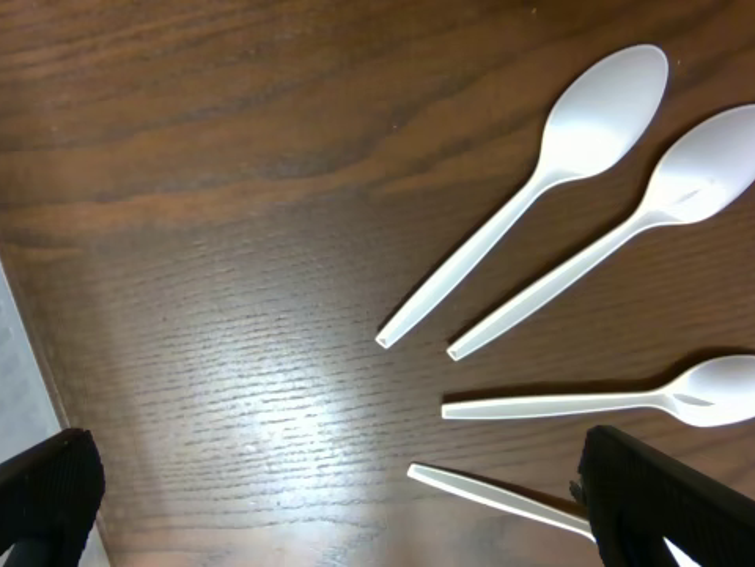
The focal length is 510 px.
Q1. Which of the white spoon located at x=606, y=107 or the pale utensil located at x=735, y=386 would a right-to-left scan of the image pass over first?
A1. the pale utensil

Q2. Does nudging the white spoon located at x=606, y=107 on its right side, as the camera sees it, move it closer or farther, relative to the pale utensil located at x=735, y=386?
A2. farther

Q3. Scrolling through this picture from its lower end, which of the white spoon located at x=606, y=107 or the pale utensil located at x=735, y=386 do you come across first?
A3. the pale utensil

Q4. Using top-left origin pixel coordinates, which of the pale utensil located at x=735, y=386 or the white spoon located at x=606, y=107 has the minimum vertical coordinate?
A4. the white spoon

